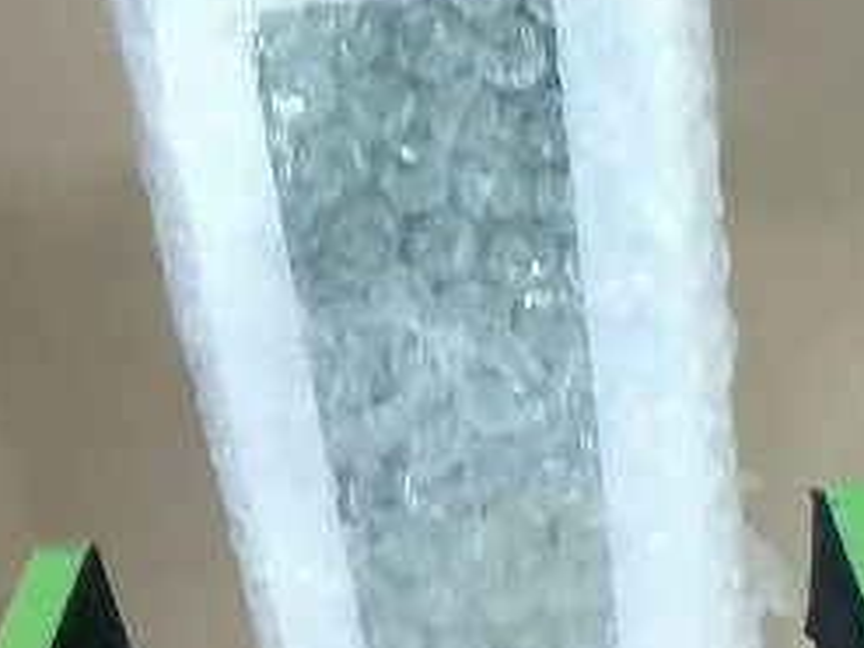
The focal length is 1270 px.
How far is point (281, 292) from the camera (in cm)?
17.6
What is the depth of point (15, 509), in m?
0.26
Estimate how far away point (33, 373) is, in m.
0.25
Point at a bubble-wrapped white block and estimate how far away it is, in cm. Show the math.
Pixel: (418, 26)
Endpoints: (161, 246), (719, 212)
Size in the image = sqrt((719 - 161)**2 + (246 - 212)**2) = 559 px
Actual size ~ 7.8 cm
Distance from the camera = focal length * actual size / size in the image = 1270 * 7.8 / 559 = 17.7 cm
